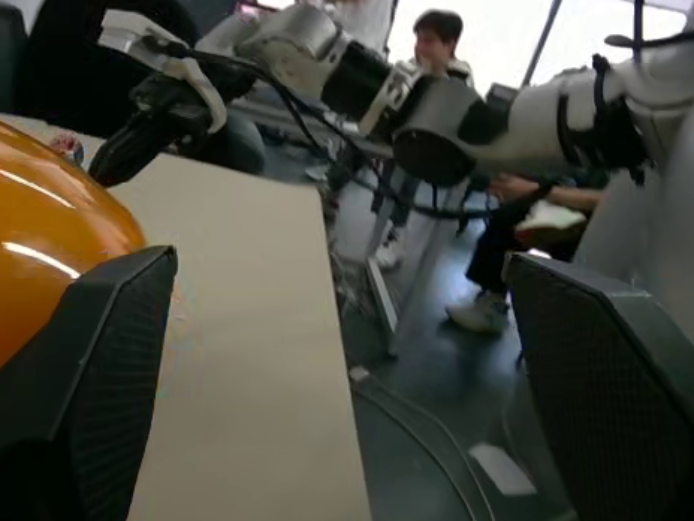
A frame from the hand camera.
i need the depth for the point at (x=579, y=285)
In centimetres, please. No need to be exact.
About 8 cm from the camera.
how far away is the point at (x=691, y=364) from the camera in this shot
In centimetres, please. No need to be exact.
Roughly 7 cm.
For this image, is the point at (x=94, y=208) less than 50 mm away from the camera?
no
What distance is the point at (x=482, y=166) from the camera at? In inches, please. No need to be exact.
Somewhere near 17 in.
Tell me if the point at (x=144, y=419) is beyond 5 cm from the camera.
yes
